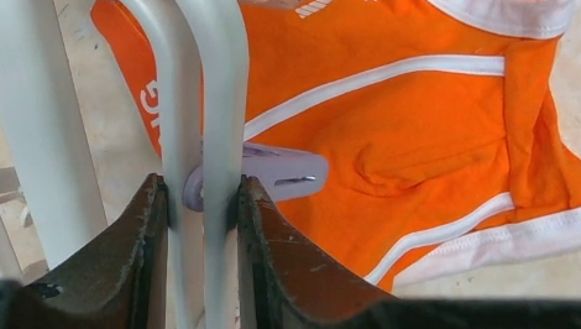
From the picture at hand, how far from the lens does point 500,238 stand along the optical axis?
285 mm

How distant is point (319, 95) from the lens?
29.5 centimetres

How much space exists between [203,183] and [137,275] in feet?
0.155

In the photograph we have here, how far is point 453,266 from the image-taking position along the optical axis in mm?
296

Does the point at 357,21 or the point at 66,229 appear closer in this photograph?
the point at 66,229

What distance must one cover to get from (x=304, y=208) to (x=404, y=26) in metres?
0.107

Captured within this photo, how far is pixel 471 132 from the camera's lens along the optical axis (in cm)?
27.2

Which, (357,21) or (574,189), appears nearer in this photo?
(574,189)

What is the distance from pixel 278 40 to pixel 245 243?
7.66 inches

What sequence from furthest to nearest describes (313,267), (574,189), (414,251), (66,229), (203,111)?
1. (414,251)
2. (574,189)
3. (66,229)
4. (203,111)
5. (313,267)

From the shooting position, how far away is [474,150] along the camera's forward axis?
27.4 cm

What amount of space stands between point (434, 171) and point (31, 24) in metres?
0.206

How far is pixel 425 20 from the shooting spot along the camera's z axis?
11.18 inches

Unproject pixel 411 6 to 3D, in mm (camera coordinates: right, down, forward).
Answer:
(62, -83, 286)

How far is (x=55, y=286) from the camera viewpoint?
7.4 centimetres

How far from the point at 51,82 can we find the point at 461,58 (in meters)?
0.202

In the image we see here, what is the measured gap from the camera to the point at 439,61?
0.273 m

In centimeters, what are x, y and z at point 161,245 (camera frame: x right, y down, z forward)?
(-2.9, 1.8, 11.8)

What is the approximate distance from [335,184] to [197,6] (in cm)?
18.9

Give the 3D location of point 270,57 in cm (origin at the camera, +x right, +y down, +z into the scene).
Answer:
(-1.2, -6.1, 30.3)

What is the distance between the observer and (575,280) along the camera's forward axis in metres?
0.286

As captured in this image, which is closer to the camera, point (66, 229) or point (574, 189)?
point (66, 229)

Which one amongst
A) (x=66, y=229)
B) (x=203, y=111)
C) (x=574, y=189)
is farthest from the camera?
(x=574, y=189)
